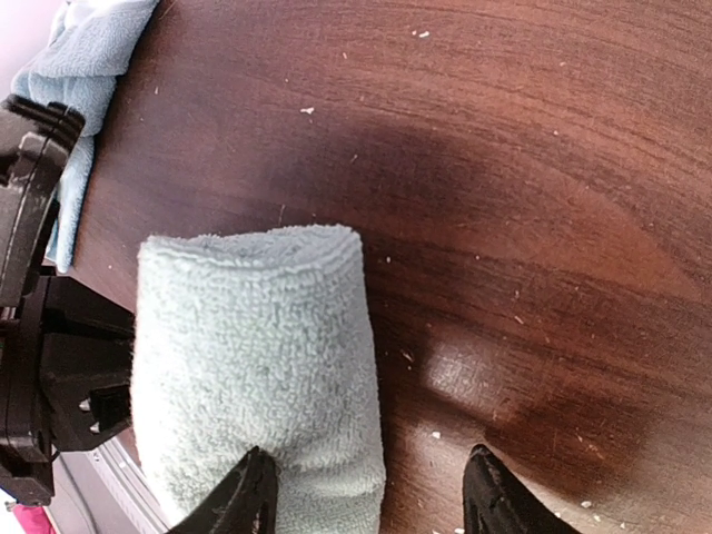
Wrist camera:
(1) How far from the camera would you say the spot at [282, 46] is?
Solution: 128 mm
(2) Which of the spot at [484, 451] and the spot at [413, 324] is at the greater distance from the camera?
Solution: The spot at [413, 324]
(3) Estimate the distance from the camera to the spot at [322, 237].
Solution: 95 mm
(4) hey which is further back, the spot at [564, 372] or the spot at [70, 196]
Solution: The spot at [70, 196]
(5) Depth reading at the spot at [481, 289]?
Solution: 100 mm
